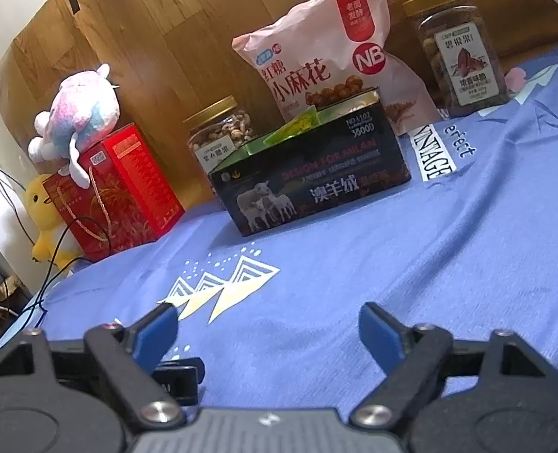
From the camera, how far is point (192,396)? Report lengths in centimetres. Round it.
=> 15 cm
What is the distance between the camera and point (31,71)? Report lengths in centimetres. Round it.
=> 56 cm
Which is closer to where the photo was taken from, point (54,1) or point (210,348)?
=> point (210,348)
